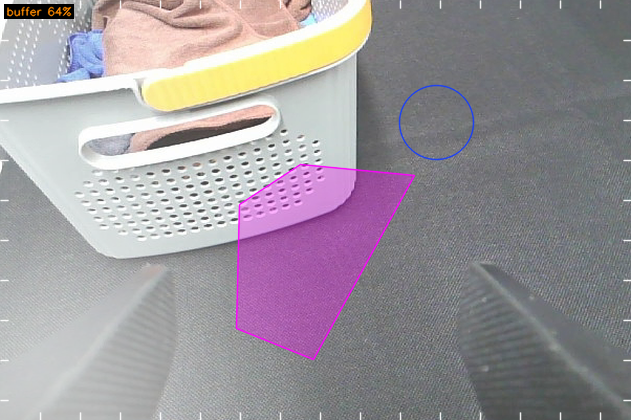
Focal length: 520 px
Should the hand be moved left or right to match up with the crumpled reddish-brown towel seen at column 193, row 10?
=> left
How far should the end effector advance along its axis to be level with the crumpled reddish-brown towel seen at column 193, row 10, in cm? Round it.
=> around 41 centimeters
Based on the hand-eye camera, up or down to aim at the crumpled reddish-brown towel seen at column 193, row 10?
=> up
